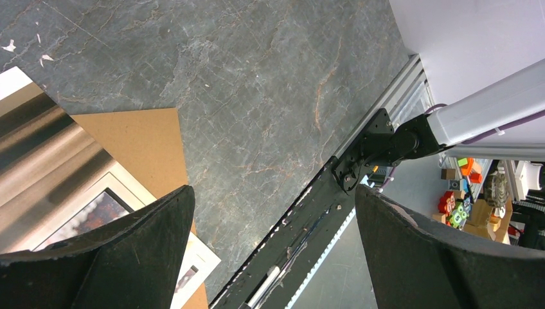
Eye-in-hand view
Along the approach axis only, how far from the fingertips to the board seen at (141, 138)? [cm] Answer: 13.1 centimetres ahead.
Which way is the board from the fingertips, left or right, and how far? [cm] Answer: Roughly 14.8 centimetres left for the board.
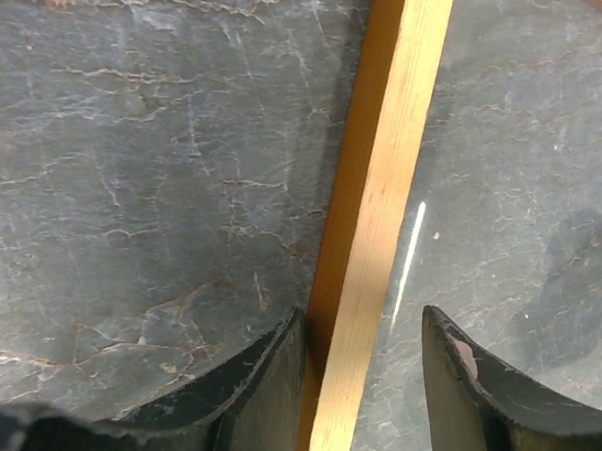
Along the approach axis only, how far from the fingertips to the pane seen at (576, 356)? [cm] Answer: 2.7 centimetres ahead.
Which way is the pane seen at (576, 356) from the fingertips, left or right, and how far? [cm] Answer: Roughly 10.1 centimetres right for the pane seen at (576, 356).
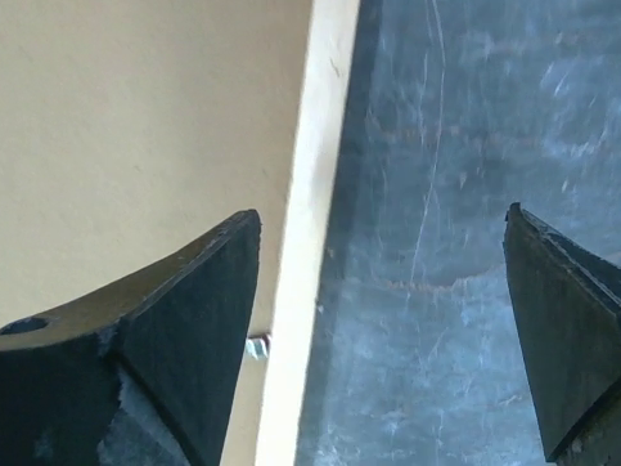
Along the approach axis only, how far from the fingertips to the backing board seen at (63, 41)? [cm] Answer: 7.2 centimetres ahead.
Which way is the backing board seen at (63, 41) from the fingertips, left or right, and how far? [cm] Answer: Roughly 11.1 centimetres left for the backing board seen at (63, 41).
